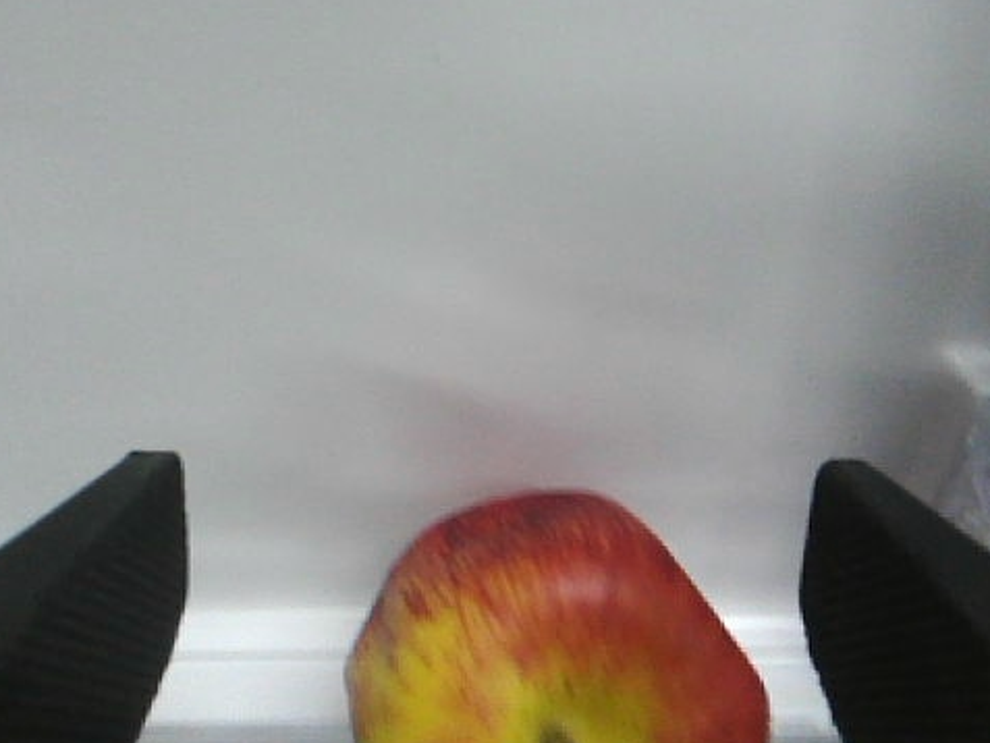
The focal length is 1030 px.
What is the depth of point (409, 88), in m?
0.189
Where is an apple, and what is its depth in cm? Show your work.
Location: (540, 661)
Opposite edges: (353, 648), (739, 648)
Size in the image = 739 − 353 = 386 px
Physical size ≈ 6.9 cm
Depth = focal length × physical size / size in the image = 1030 × 6.9 / 386 = 18.4 cm
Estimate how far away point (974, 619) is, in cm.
8.6
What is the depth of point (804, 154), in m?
0.192
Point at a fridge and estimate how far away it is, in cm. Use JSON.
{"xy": [397, 167], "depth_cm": 19.3}
